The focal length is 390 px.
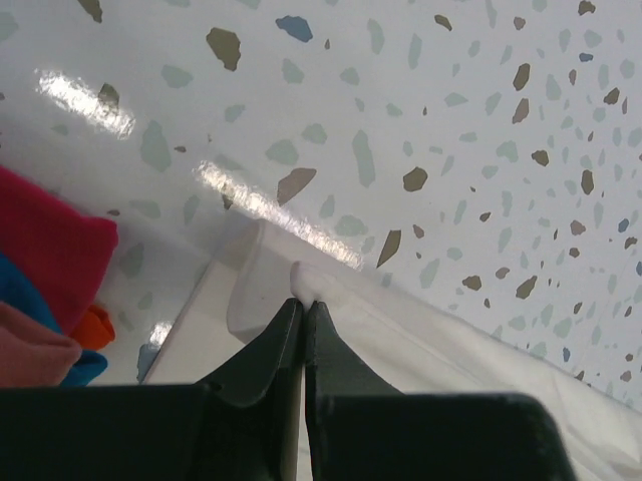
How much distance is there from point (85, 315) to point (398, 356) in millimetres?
178

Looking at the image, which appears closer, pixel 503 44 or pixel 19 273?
pixel 19 273

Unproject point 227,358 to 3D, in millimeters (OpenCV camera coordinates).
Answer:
(-54, 62, 210)

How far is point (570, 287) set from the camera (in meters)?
0.329

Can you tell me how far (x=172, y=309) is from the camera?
0.194m

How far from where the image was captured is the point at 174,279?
192 mm

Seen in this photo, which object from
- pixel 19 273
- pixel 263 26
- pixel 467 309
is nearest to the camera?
pixel 19 273

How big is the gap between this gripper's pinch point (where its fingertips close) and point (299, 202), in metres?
0.081

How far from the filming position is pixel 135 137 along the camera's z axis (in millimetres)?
176

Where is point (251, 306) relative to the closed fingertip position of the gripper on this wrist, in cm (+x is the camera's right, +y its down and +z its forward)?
(-3.2, 0.9, 5.9)

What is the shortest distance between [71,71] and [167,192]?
2.42 inches

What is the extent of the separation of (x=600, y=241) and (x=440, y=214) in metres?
0.182

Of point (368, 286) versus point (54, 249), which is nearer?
point (54, 249)

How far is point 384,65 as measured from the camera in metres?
0.222

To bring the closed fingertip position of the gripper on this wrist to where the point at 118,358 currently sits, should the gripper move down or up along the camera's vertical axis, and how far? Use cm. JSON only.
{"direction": "down", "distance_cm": 3.1}

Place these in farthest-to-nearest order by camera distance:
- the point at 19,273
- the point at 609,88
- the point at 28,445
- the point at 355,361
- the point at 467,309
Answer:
the point at 609,88, the point at 467,309, the point at 19,273, the point at 355,361, the point at 28,445

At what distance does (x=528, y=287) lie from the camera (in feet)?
1.001

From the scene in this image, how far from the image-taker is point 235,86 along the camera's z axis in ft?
0.624

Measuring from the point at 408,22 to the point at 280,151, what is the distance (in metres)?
0.109

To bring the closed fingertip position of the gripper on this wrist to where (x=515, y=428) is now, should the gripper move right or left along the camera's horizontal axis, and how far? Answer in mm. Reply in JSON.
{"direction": "right", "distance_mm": 24}

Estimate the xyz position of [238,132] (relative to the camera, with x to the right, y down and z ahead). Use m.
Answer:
(-0.044, -0.055, 0.194)

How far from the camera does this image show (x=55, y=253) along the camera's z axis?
0.145m

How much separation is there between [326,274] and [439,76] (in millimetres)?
141

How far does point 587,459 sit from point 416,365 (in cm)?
22.8

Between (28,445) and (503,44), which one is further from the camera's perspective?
(503,44)

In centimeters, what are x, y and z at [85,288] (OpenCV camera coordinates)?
(-9.6, 1.8, 15.4)

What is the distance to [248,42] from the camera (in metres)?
0.189
